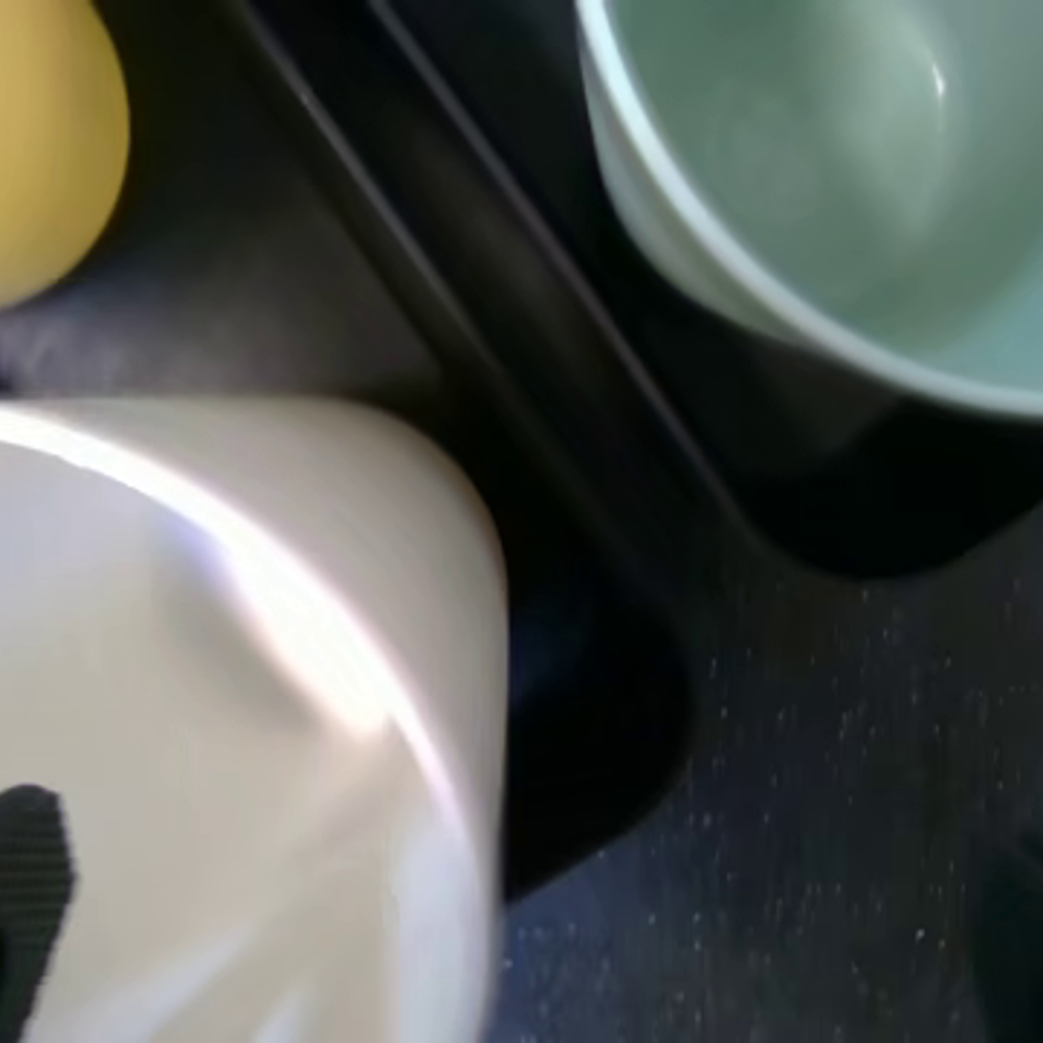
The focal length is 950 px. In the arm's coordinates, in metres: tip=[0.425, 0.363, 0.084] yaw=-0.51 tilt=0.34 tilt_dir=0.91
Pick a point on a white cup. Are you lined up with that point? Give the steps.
White cup: at (126, 604)
Going straight down, the gripper lands at: (505, 678)
Gap right in the image: about -0.060 m
Gap up in the image: about 0.013 m
Image right, in the arm's axes = (cos(yaw), sin(yaw)) = (cos(-0.51), sin(-0.51)) = (0.873, -0.488)
Image up, in the arm's axes = (-sin(yaw), cos(yaw)) = (0.488, 0.873)
Move = gap right * image right + gap up * image up = -0.060 * (0.873, -0.488) + 0.013 * (0.488, 0.873) = (-0.046, 0.041) m
Target = tip + move = (0.425, 0.363) + (-0.046, 0.041) = (0.379, 0.404) m
Distance to move = sqrt((-0.046)^2 + 0.041^2) = 0.062 m
Lined up (within 0.02 m)? 0.062 >= 0.02, so no
